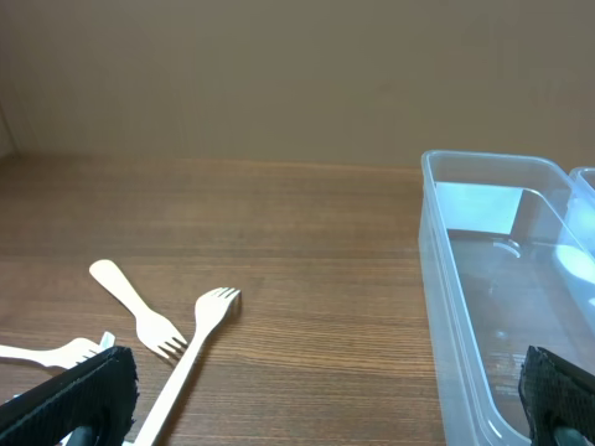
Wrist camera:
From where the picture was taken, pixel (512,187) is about 16 inches away.
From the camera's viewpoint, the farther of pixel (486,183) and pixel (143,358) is pixel (486,183).
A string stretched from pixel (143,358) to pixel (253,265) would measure 5 inches.
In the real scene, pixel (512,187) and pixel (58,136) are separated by 26 inches, point to point.
